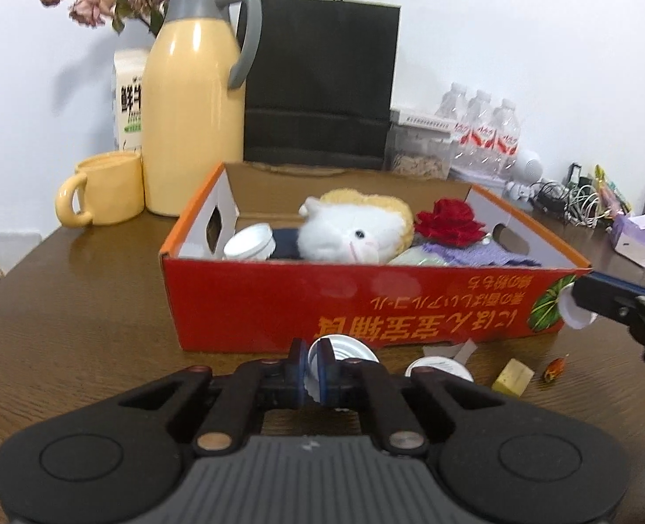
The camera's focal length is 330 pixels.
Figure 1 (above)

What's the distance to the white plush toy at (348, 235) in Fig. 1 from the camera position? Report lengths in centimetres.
21.9 centimetres
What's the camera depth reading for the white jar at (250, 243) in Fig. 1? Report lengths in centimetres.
24.9 centimetres
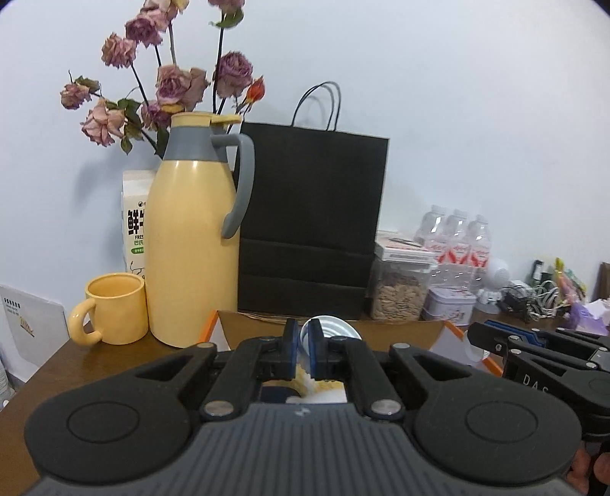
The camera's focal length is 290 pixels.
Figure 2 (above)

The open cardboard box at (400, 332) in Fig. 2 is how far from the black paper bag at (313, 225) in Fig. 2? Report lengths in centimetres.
22.6 centimetres
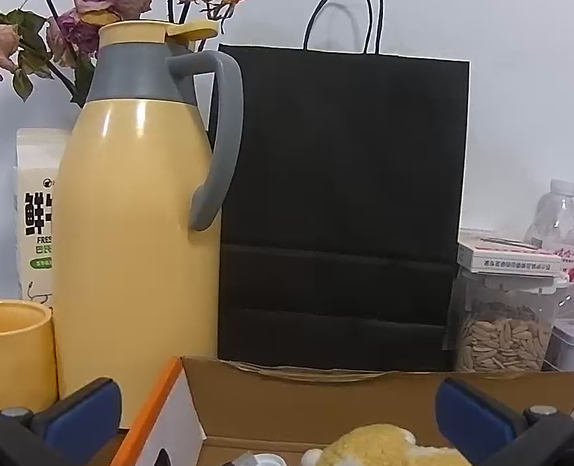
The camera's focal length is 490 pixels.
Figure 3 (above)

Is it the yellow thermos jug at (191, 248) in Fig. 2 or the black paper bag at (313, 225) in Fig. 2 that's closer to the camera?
the yellow thermos jug
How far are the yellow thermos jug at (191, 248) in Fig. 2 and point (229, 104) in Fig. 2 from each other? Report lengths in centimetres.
33.5 centimetres
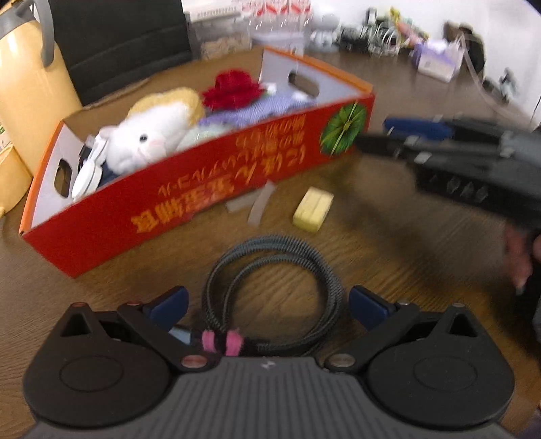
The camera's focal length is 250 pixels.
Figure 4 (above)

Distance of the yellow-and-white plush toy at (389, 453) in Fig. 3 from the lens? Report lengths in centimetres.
23.5 centimetres
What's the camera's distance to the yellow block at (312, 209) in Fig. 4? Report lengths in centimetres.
19.2 centimetres
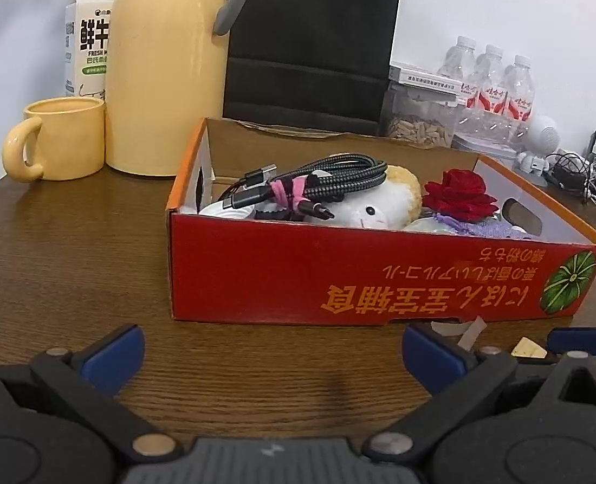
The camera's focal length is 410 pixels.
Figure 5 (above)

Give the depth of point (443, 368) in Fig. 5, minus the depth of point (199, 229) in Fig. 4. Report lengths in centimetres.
-9.0 centimetres
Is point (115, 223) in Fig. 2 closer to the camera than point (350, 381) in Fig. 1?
no
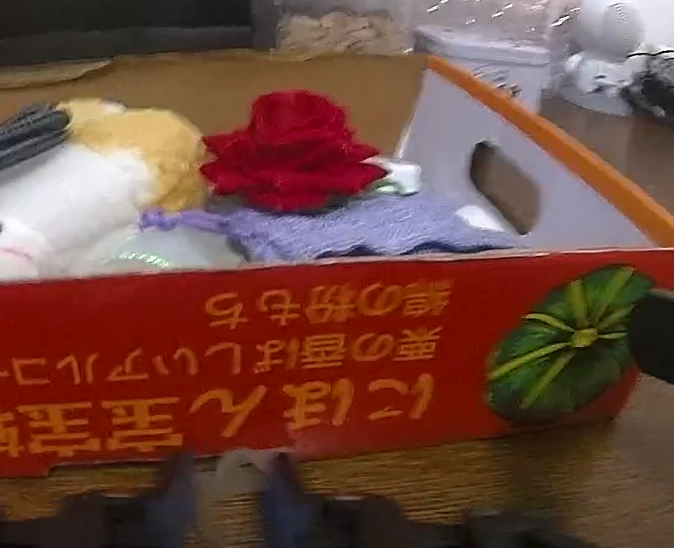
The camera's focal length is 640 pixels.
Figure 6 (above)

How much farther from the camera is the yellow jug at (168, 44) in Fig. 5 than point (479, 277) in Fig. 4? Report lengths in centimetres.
19.7 centimetres
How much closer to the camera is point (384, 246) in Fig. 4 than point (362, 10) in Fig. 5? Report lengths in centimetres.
29.9 centimetres
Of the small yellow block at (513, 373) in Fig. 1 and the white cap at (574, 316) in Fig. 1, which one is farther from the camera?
the small yellow block
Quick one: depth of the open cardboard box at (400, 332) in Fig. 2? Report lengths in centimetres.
37.2 centimetres
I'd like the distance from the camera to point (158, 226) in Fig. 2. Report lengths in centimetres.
32.0 centimetres
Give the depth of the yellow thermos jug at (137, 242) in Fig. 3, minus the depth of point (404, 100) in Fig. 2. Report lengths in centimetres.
-19.0 centimetres
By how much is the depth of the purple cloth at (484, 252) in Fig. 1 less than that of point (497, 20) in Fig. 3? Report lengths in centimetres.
29.3 centimetres
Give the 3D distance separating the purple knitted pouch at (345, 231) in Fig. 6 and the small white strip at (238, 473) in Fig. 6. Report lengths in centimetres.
7.7 centimetres
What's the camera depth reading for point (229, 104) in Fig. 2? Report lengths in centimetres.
49.6 centimetres
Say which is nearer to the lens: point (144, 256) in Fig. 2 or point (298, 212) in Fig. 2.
point (144, 256) in Fig. 2
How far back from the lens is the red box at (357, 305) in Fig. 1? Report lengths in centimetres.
18.9 centimetres
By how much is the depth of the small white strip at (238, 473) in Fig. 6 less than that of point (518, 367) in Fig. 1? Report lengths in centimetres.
2.6 centimetres
